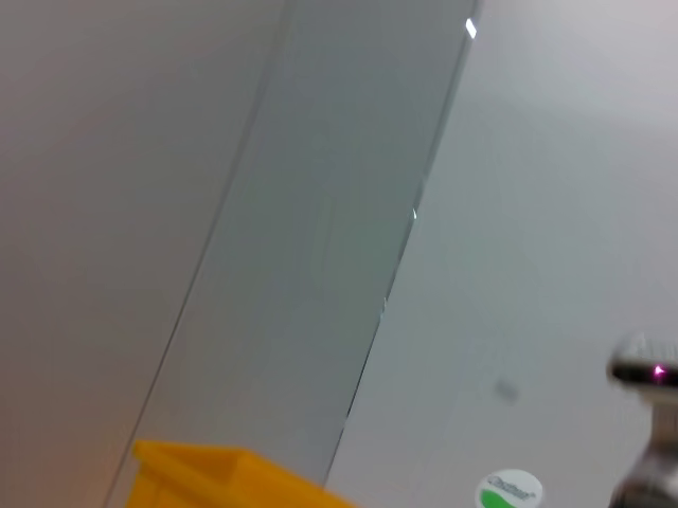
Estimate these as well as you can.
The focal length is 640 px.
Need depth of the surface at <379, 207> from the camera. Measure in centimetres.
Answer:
Roughly 86.9 cm from the viewpoint.
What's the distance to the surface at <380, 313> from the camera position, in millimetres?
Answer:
I'd say 933 mm.
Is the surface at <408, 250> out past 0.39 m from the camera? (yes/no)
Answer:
Yes
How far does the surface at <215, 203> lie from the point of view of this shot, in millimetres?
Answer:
Maybe 593 mm.
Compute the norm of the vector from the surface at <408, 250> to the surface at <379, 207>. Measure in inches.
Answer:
Just about 4.3 in.
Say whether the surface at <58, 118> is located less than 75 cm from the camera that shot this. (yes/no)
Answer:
Yes
